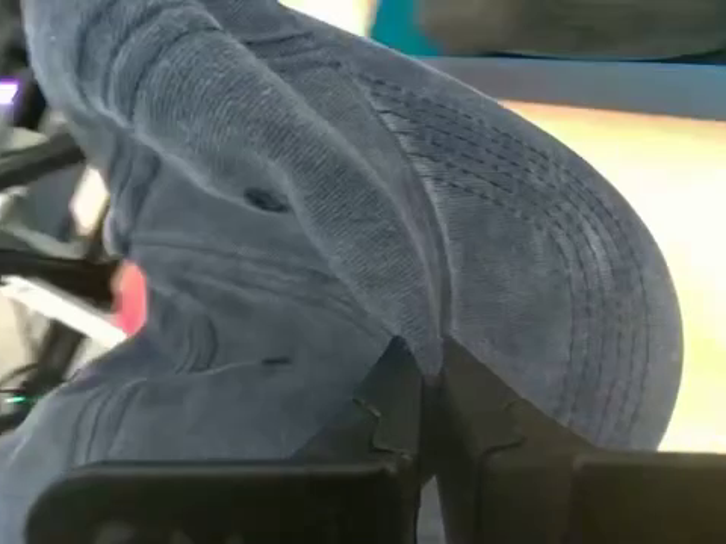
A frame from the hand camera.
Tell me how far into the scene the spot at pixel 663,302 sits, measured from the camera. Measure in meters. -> About 0.117 meters
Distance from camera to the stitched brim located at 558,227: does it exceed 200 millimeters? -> No
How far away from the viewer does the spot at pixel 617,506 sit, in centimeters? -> About 3.5 centimeters
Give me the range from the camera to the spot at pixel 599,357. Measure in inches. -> About 4.7 inches
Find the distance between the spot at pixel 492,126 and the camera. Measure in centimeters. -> About 11.3 centimeters
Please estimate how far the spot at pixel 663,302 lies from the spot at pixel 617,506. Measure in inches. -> About 3.9 inches
